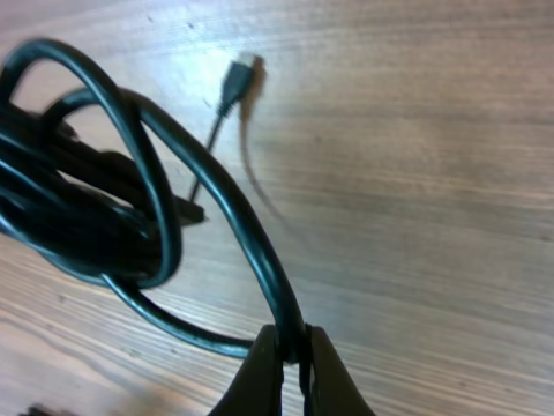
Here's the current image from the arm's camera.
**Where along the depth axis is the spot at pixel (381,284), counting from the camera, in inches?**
Around 11.1 inches.

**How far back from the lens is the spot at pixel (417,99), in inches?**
Around 9.7 inches.

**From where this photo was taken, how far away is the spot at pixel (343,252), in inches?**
Around 11.4 inches.

